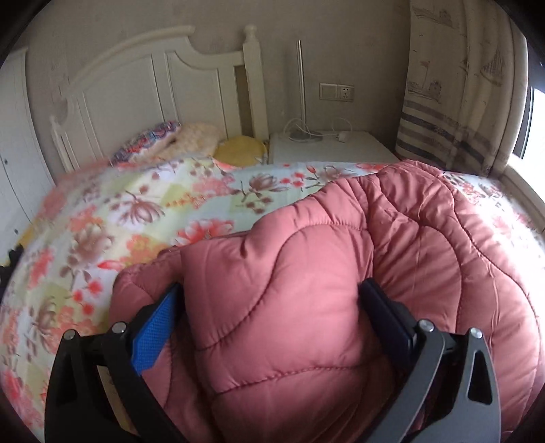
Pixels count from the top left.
distance camera to the pink quilted coat at [392, 245] (cm):
10.6
the bed at [102, 222] camera distance (cm):
22.1
nearest to cam (the surface at [437, 248]|the surface at [327, 366]):
surface at [327, 366]
farthest of the surface at [330, 224] and the surface at [299, 134]:
surface at [299, 134]
